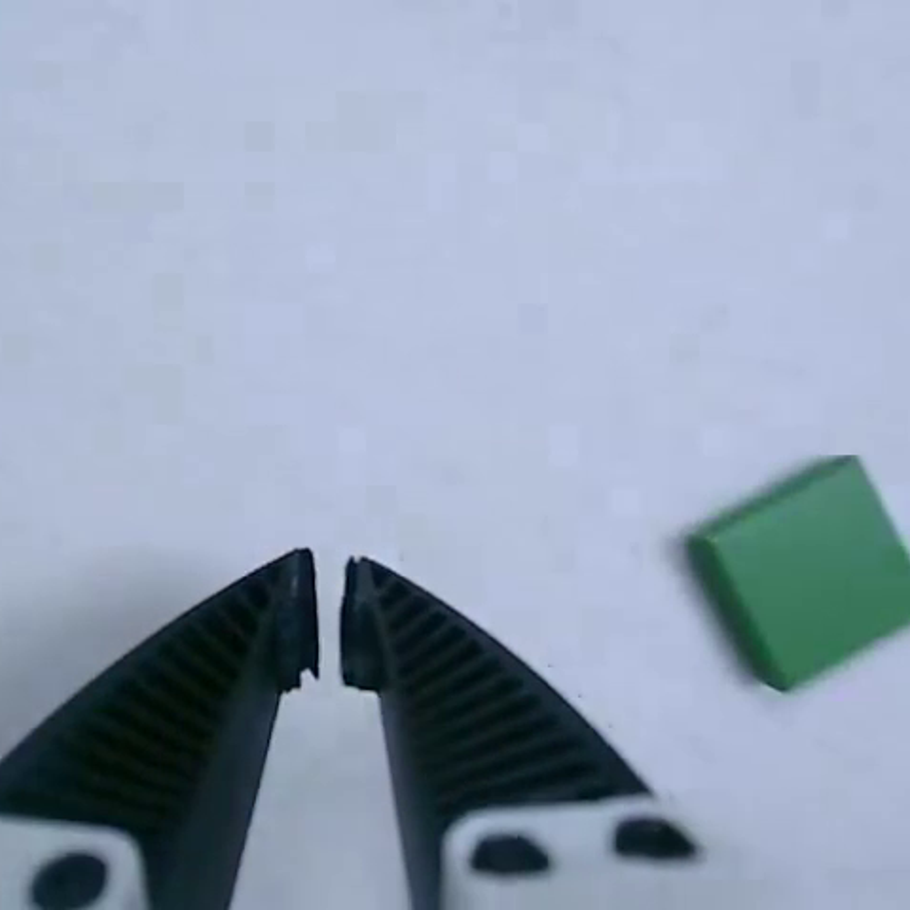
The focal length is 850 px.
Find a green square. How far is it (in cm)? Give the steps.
Position in the image: (810, 571)
Endpoints: (719, 621), (894, 526)
Apparent span = √((894 - 719)² + (621 - 526)²) = 199 px
Real span ≈ 4.2 cm
Depth = focal length · real span / apparent span = 850 · 4.2 / 199 = 17.9 cm
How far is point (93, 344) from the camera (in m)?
0.17
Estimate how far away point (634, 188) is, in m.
0.18
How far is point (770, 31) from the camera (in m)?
0.19
